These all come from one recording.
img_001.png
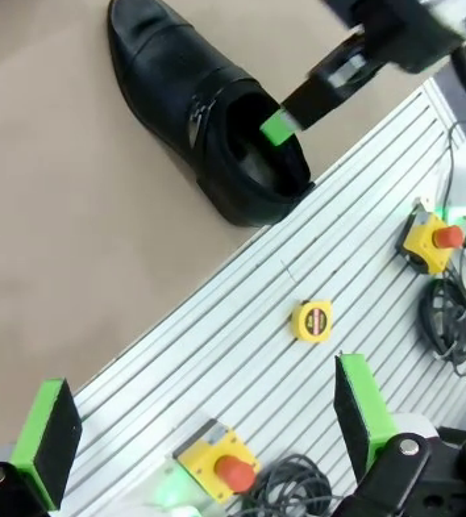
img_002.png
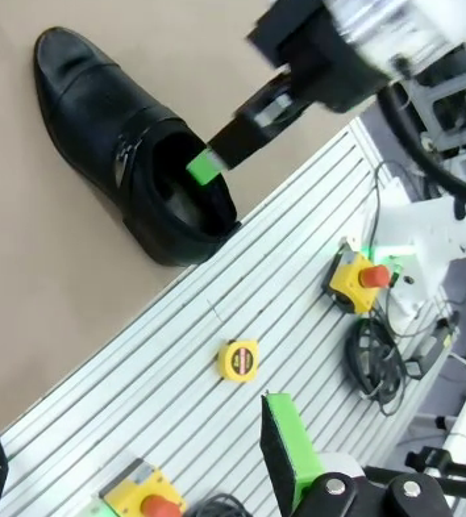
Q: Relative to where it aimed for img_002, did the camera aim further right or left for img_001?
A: Left
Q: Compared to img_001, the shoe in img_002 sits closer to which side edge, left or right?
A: Left
